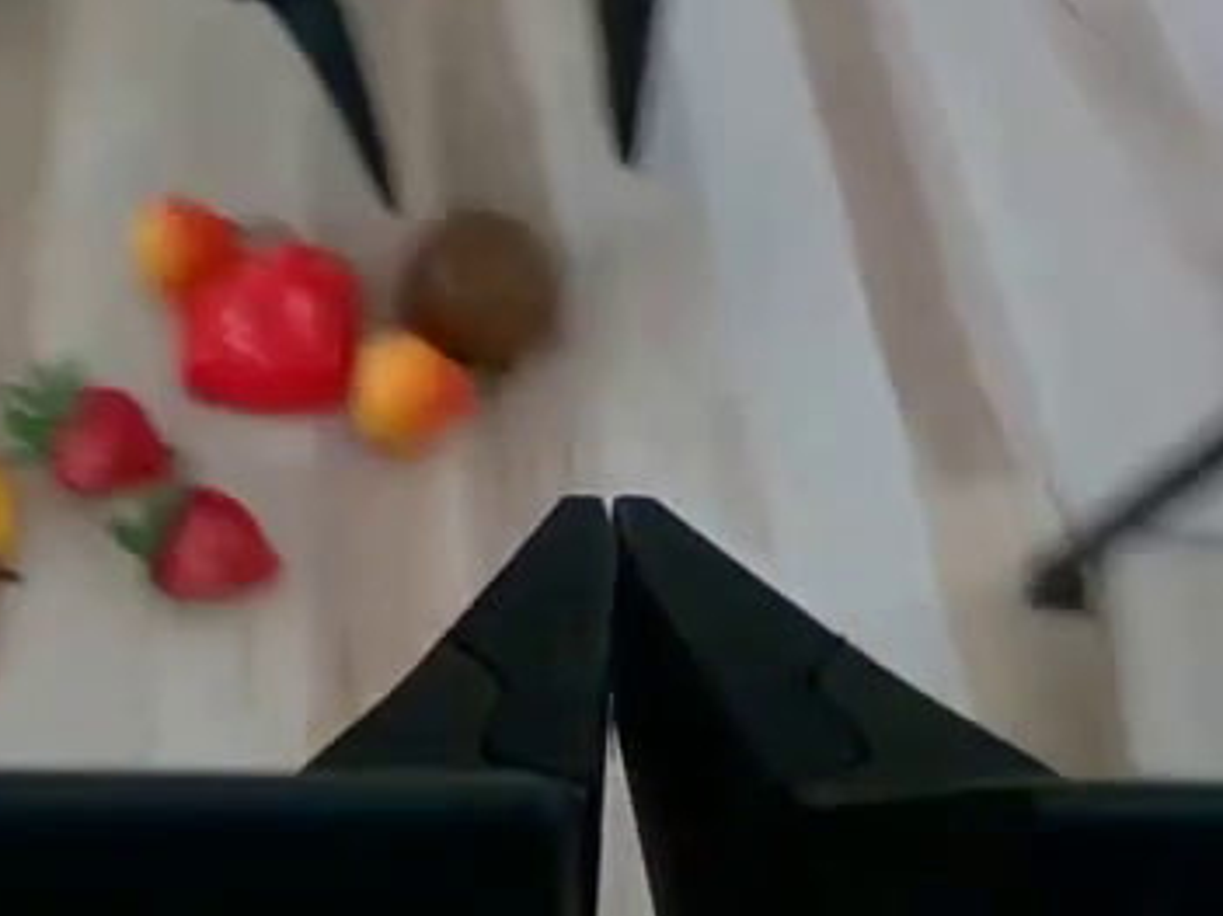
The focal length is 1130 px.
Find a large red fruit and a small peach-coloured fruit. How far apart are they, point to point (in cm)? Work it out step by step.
Large red fruit: pixel (273, 315), depth ~ 33.4 cm
Small peach-coloured fruit: pixel (412, 398), depth ~ 31.9 cm
Difference in the image plane ~ 4.9 cm
Depth difference = 33.4 - 31.9 = 1.5 cm
Distance = sqrt(difference in the image plane**2 + depth difference**2) = sqrt(4.9**2 + 1.5**2) = 5.1 cm
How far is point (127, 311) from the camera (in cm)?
36.1
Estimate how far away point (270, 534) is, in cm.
32.6
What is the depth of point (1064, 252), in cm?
36.4
